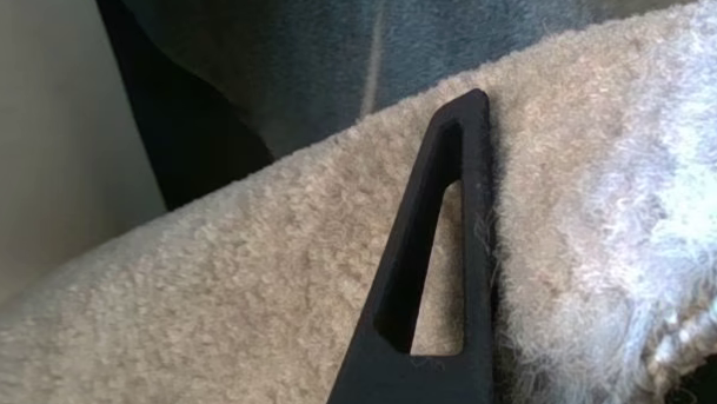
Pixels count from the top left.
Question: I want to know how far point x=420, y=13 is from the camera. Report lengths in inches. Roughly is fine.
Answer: 15 inches

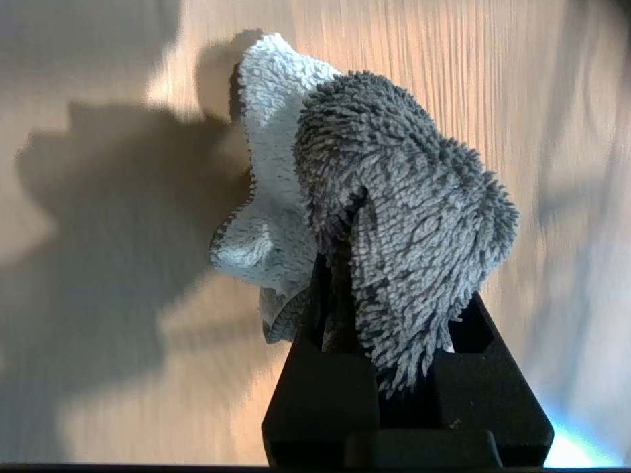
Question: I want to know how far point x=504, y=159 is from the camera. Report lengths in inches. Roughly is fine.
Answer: 11 inches

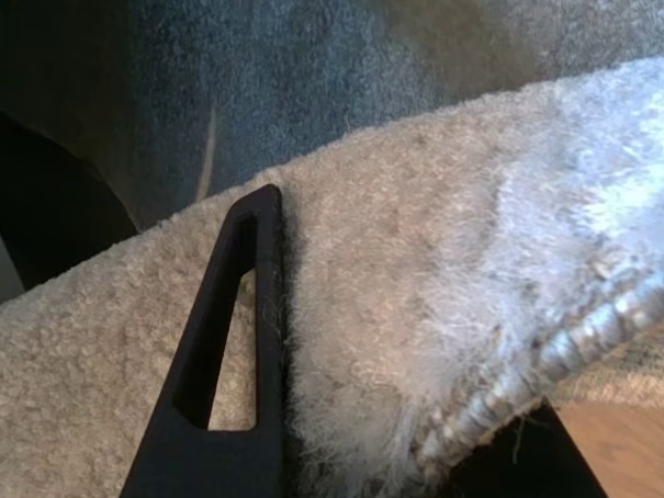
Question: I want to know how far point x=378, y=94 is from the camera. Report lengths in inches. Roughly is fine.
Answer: 12 inches

